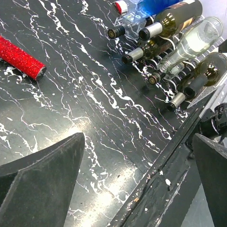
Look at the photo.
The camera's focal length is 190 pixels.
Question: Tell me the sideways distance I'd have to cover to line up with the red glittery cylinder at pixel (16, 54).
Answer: left: 26.2 centimeters

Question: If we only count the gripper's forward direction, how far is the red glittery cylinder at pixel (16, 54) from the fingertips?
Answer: 26.5 centimeters

